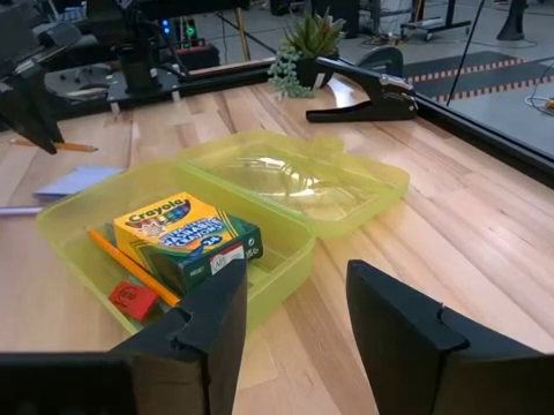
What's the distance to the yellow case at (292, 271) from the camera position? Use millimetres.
About 256 millimetres
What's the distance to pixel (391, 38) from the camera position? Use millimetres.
About 3669 millimetres
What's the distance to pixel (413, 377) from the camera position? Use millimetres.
About 69 millimetres
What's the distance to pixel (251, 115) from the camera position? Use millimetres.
About 564 millimetres
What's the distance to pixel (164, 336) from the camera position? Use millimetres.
About 61 millimetres
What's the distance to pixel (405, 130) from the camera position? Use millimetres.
About 476 millimetres
